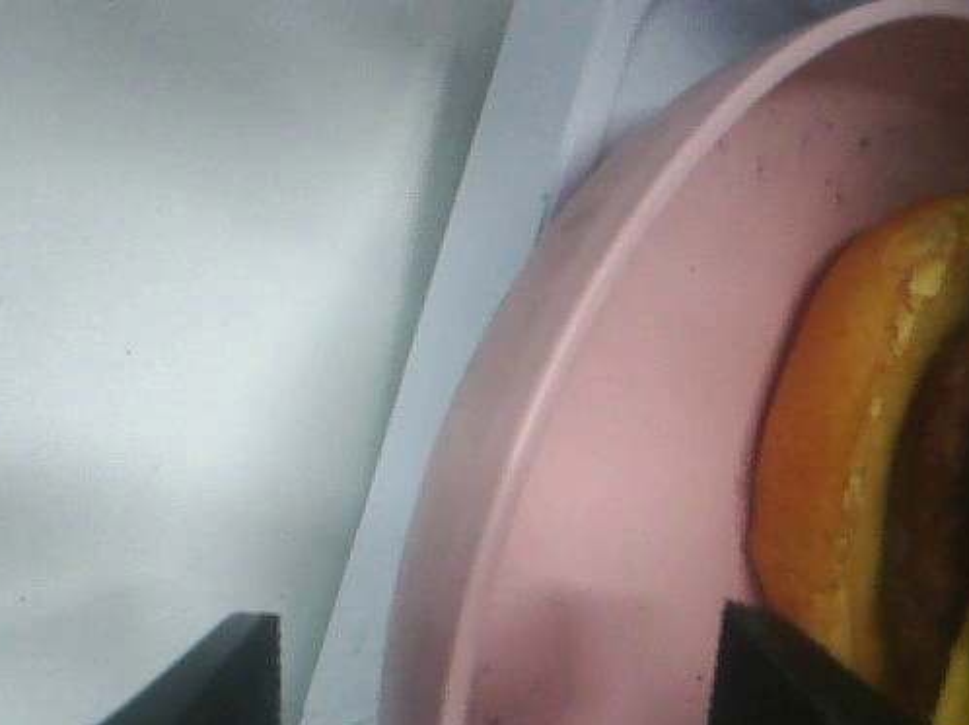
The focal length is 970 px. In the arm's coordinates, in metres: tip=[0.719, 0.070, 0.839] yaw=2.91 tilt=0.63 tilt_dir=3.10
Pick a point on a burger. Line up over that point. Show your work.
Burger: pixel (927, 488)
Spot straight below the gripper: (231, 498)
Offset right in the image ≈ 0.112 m
Offset up in the image ≈ 0.002 m
Image right, in the arm's axes = (cos(yaw), sin(yaw)) = (cos(2.91), sin(2.91)) = (-0.973, 0.230)
Image up, in the arm's axes = (-sin(yaw), cos(yaw)) = (-0.230, -0.973)
Move = offset right · image right + offset up · image up = 0.112 · (-0.973, 0.230) + 0.002 · (-0.230, -0.973) = (-0.109, 0.024) m
New position = tip + move = (0.719, 0.070) + (-0.109, 0.024) = (0.610, 0.094) m
Distance to move = √((-0.109)² + 0.024²) = 0.112 m
Lined up before moving (within 0.02 m)? 0.112 ≥ 0.02, so no
